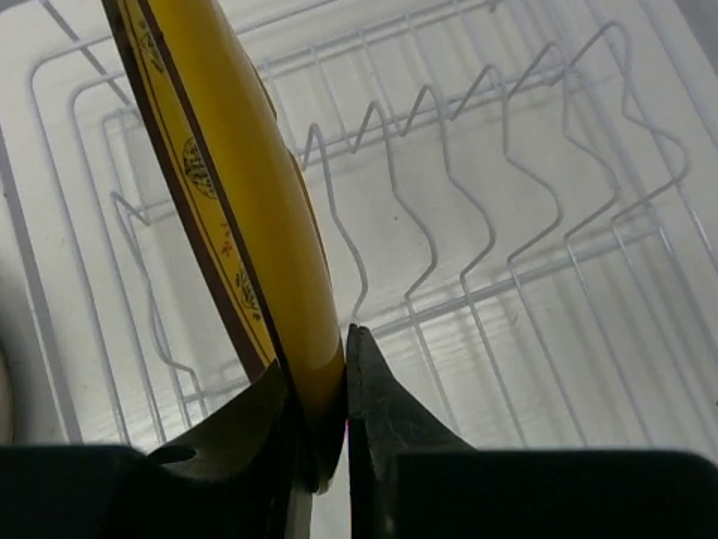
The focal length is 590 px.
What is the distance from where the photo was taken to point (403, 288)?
34.5cm

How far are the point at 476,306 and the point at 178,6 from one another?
0.272m

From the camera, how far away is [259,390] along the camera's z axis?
10.2cm

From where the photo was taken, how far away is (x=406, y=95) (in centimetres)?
36.8

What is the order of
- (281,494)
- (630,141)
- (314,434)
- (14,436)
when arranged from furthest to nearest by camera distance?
1. (630,141)
2. (14,436)
3. (314,434)
4. (281,494)

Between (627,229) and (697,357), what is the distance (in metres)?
0.082

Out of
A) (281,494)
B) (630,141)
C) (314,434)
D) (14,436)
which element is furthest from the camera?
(630,141)

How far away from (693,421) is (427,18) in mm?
288

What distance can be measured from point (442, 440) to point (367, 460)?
0.013 meters

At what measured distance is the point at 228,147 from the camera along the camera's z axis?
99 millimetres

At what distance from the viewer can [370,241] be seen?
35.0 cm

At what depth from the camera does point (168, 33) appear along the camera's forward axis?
9.6 centimetres

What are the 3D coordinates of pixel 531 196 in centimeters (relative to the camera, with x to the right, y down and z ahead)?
(10.3, -4.3, 35.4)

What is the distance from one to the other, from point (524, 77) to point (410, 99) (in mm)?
72

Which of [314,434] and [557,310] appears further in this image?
[557,310]

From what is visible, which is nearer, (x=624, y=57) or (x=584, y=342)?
(x=584, y=342)

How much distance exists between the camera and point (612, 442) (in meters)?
0.327

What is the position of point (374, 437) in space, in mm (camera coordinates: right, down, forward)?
(2, 23, 81)

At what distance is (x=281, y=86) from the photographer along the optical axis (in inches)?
14.59

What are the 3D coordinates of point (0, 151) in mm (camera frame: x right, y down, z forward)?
(-226, -74, 366)

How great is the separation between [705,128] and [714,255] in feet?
0.263

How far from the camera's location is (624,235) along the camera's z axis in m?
0.348

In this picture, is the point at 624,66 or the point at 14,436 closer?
the point at 14,436
